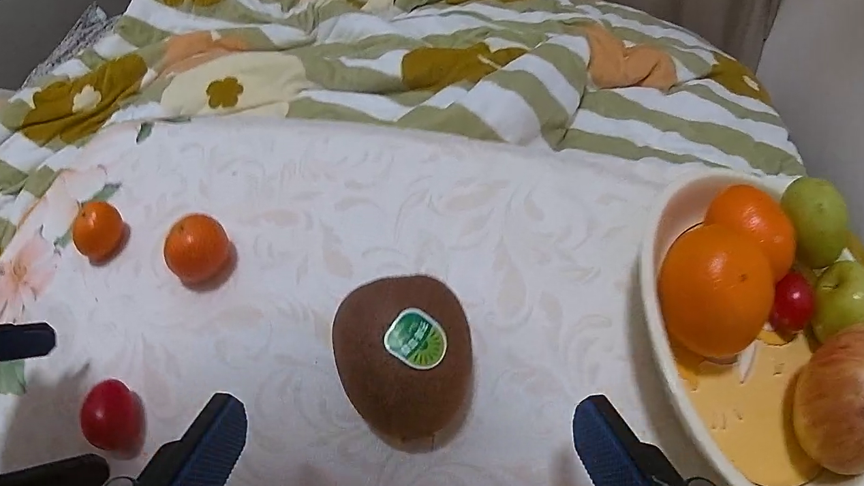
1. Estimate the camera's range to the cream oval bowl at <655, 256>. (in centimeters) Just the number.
16.3
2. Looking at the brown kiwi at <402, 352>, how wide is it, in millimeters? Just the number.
49
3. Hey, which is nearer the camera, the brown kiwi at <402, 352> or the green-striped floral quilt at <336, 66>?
brown kiwi
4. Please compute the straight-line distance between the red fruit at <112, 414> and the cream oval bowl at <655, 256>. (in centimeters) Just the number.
25.4
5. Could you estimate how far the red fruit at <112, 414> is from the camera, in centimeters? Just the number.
14.8
